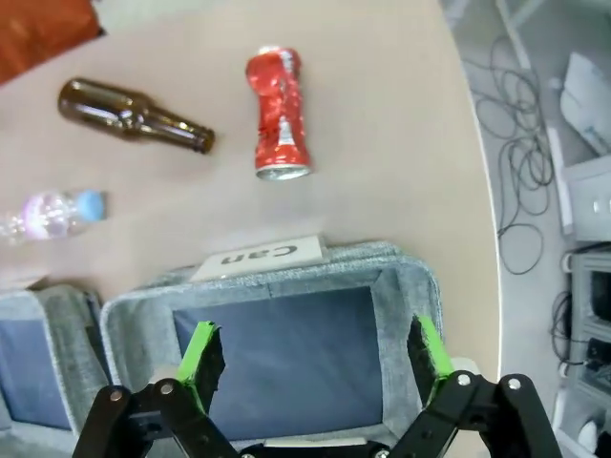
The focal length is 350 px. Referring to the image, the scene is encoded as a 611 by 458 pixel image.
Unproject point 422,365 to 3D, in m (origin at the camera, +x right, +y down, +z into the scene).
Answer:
(0.042, 0.047, 0.115)

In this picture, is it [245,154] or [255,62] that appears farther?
[245,154]

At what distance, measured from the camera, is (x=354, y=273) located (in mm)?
327

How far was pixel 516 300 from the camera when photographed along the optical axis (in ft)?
3.90

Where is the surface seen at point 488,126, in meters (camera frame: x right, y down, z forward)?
(0.718, -0.431, 1.192)

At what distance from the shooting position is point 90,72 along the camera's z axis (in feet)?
1.12

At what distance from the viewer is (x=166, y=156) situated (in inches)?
13.48

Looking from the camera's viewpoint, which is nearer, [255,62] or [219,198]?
[255,62]

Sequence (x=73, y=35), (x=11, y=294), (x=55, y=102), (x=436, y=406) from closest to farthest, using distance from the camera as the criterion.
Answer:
(x=436, y=406), (x=11, y=294), (x=55, y=102), (x=73, y=35)

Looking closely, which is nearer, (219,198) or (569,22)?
(219,198)

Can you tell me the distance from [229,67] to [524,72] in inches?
56.32

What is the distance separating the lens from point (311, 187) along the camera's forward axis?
34.1 centimetres

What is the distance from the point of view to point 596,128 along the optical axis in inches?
43.35

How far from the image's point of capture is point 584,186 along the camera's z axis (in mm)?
1057

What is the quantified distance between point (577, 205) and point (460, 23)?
0.91m

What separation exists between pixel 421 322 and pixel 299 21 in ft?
1.16

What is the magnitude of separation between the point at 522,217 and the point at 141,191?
1335 millimetres

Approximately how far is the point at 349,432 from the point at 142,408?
31.3cm

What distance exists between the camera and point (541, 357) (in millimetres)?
1177

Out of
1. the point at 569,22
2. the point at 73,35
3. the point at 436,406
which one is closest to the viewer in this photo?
the point at 436,406

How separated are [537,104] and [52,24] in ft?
5.47

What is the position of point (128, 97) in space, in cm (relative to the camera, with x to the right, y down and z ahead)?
(-17.9, -13.9, 29.8)

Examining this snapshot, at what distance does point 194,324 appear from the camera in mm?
331
